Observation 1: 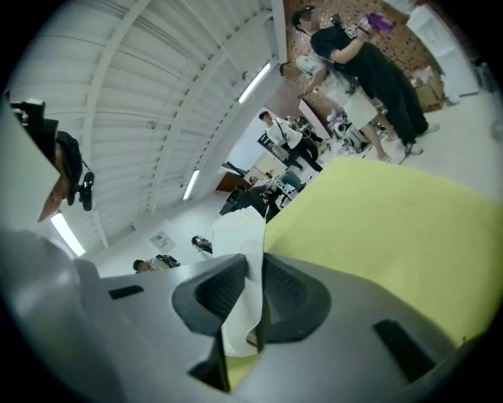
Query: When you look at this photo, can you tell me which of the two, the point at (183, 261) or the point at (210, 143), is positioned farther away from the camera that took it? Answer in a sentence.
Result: Comparing the point at (210, 143) and the point at (183, 261), the more distant object is the point at (210, 143).
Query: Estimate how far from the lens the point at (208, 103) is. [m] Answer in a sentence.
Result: The camera sees the point at (208, 103) at a depth of 2.15 m.
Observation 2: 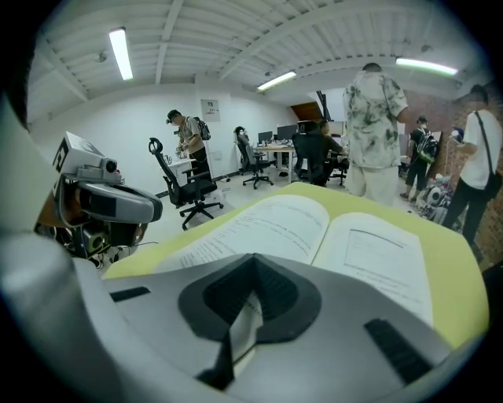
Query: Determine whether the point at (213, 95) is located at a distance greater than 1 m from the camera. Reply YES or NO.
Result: YES
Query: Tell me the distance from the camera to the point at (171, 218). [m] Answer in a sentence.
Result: The distance between the camera and the point at (171, 218) comes out to 1.74 m.
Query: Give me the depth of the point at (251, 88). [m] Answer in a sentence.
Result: Looking through the camera, the point at (251, 88) is about 3.10 m away.
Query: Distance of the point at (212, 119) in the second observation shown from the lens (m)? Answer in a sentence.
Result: The point at (212, 119) in the second observation shown lies at roughly 2.69 m from the camera.
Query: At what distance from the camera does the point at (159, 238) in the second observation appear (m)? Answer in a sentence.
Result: The photo places the point at (159, 238) in the second observation at a depth of 1.33 m.
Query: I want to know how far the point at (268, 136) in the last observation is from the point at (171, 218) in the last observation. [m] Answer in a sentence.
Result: The estimated distance from the point at (171, 218) in the last observation to the point at (268, 136) in the last observation is 3.30 m.
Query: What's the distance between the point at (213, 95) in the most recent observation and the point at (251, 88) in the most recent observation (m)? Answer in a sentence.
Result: Between the point at (213, 95) in the most recent observation and the point at (251, 88) in the most recent observation, the distance is 1.52 m.
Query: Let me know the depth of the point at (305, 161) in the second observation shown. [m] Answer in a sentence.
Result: Relative to the camera, the point at (305, 161) in the second observation shown sits at a depth of 1.58 m.
